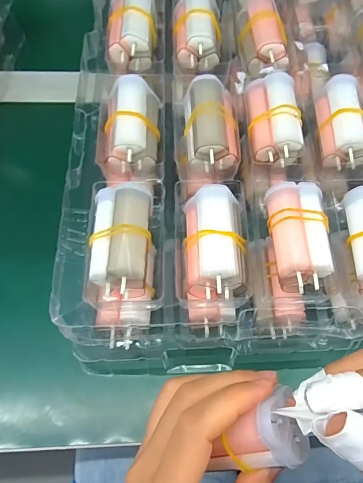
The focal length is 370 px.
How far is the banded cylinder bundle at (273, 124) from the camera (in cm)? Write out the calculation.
Edges: (272, 71), (281, 166)
Real size ~ 7.0 cm
Size in the image = sqrt((281 - 272)**2 + (166 - 71)**2) = 95 px
Depth = focal length * real size / size in the image = 370 * 7.0 / 95 = 27.3 cm
